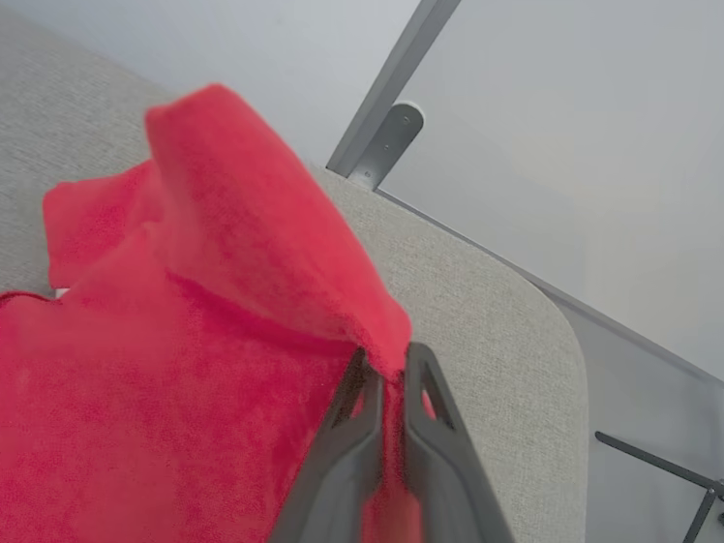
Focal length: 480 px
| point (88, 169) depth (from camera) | 27.8 cm |
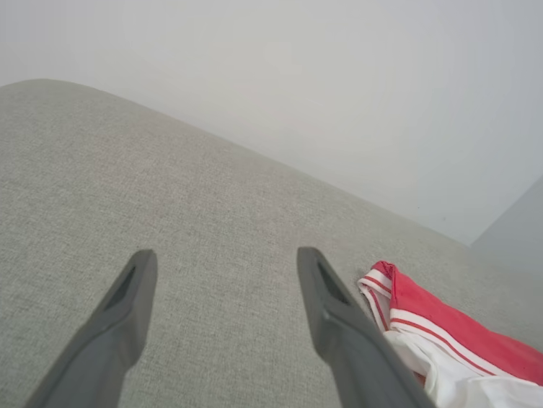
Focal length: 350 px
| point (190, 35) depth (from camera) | 62.8 cm |
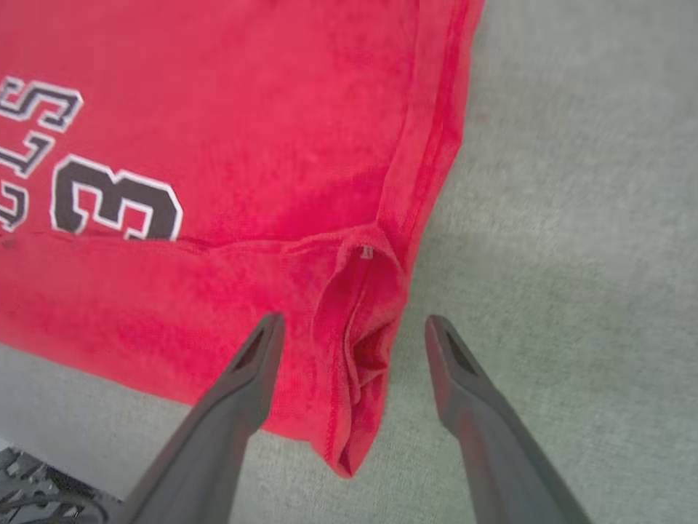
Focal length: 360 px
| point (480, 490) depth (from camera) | 6.5 cm |
